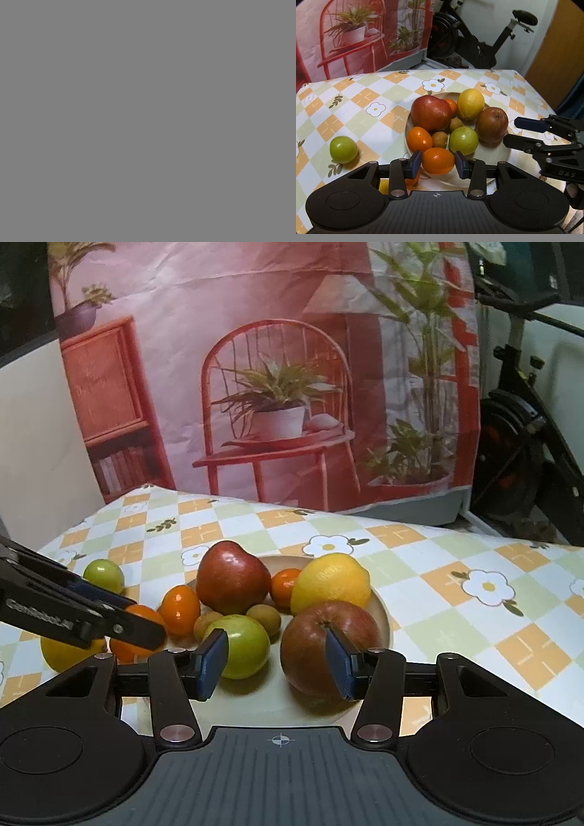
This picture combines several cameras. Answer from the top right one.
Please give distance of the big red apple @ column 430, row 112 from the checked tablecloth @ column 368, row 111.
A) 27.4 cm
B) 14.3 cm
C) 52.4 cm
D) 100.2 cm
B
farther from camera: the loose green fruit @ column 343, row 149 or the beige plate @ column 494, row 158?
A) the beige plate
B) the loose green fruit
A
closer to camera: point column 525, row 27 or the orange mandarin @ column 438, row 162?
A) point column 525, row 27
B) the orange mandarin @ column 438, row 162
B
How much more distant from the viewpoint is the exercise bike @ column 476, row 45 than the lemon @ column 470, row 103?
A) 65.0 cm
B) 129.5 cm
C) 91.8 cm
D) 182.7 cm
A
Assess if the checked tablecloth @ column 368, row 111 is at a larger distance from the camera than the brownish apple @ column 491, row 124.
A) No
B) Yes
B
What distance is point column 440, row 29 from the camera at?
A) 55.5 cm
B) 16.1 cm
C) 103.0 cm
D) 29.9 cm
C
